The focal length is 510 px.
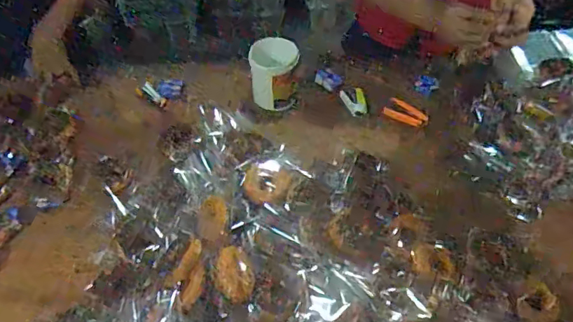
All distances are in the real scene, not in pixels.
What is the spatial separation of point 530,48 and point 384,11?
337mm

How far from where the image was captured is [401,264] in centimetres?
84.4

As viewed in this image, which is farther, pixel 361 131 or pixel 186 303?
pixel 361 131

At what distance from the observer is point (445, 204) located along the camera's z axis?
0.94 m

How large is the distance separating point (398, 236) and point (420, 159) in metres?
0.21

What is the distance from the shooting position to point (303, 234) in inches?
34.83

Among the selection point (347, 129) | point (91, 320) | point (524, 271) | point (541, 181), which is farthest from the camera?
point (347, 129)

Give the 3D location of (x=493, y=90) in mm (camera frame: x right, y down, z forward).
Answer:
(436, -147, 1082)

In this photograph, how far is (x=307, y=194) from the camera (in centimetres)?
93.6

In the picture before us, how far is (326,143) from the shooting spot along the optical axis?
1059 mm

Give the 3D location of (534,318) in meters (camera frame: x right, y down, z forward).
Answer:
(0.394, 0.251, 0.806)

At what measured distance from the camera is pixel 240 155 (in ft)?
3.21

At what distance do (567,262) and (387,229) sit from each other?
0.31 m

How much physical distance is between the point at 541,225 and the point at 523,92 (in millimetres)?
285

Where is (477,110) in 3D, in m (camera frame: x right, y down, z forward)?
(0.407, -0.105, 1.092)

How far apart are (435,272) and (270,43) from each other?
57.8 cm

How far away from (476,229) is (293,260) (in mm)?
331

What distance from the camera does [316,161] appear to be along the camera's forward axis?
3.304ft

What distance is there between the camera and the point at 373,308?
80.2 centimetres

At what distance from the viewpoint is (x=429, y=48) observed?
1.09 m

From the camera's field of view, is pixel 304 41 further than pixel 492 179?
Yes

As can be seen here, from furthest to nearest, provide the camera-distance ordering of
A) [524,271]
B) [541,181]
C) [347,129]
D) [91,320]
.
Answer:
1. [347,129]
2. [541,181]
3. [524,271]
4. [91,320]

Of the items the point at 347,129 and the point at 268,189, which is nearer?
the point at 268,189
